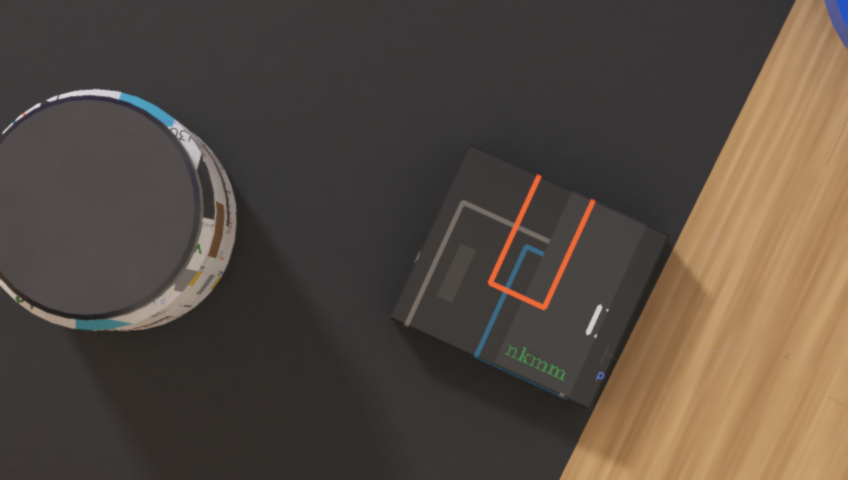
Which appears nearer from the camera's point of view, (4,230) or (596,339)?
(4,230)

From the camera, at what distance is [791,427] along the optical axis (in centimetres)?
108.0

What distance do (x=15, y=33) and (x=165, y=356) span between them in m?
0.144

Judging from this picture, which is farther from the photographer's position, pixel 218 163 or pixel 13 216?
pixel 218 163

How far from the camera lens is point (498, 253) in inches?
41.55

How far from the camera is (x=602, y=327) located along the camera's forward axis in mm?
1054

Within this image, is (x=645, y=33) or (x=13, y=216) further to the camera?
(x=645, y=33)

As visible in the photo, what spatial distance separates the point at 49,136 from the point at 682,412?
0.286 m

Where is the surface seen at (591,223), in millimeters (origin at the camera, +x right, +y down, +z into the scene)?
(66, -6, 1055)

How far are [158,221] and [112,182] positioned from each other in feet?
0.071

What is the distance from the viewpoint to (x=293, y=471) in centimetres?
108.2

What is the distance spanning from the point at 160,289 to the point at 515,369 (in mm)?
163

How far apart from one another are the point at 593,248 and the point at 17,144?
234mm

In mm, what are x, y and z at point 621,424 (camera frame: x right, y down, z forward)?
(79, 74, 1081)

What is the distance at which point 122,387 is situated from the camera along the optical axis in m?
1.084

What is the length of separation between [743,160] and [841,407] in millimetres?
107

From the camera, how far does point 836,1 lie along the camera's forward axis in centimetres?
105.5

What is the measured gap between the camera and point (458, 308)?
105.5 centimetres

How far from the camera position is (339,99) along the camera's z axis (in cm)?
108.7

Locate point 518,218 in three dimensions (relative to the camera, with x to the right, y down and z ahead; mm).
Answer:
(37, -8, 1056)

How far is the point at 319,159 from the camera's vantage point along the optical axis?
1.086m
